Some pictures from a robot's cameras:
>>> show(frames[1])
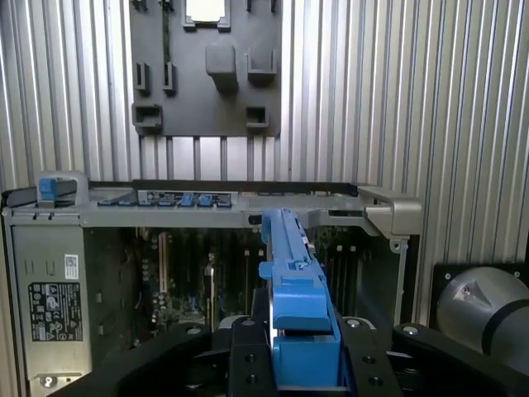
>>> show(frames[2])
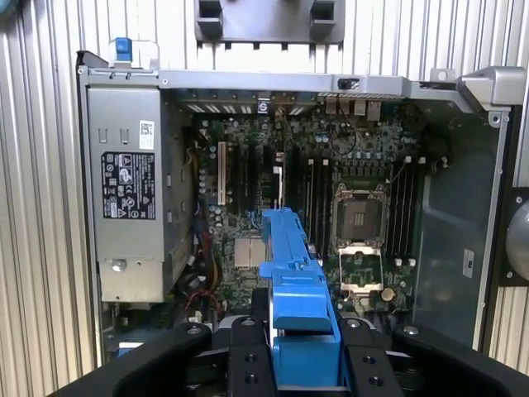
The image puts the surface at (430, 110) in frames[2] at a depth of 15.1 inches.
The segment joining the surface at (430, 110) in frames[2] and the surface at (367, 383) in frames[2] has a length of 14.9 inches.
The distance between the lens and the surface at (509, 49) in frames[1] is 19.6 inches.
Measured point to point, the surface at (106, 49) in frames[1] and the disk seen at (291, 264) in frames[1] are 18.1 inches apart.
